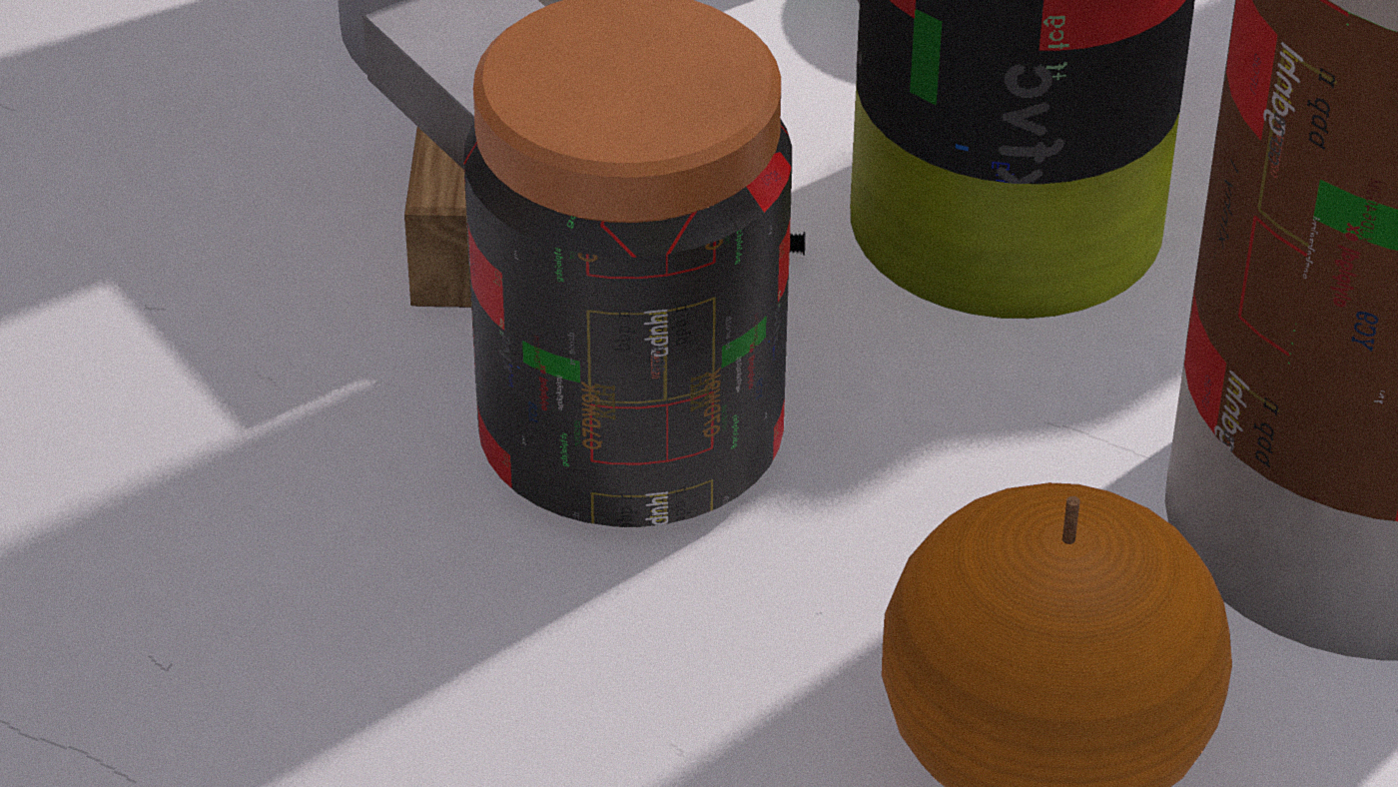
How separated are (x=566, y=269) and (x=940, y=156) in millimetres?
118

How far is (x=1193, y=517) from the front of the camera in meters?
0.676

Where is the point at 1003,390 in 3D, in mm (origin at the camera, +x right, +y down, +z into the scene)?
(69, -1, 726)

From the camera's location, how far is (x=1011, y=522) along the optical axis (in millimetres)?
606

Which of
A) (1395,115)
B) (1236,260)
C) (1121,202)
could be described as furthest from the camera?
(1121,202)

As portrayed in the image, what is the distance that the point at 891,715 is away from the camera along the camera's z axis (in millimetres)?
652

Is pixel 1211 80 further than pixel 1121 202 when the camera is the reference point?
Yes

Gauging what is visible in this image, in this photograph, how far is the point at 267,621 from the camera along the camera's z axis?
26.39 inches

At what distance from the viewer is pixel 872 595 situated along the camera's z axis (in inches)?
26.66

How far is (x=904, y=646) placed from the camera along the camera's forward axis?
1.992 ft

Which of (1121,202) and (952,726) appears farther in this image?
(1121,202)

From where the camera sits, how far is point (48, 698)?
65.4 centimetres

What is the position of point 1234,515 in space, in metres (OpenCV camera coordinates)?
(0.111, 0.025, 0.660)

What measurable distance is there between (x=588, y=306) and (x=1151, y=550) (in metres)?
0.124

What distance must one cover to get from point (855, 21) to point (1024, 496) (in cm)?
24.9

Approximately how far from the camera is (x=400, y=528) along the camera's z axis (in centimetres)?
69.1

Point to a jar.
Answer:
[629, 259]
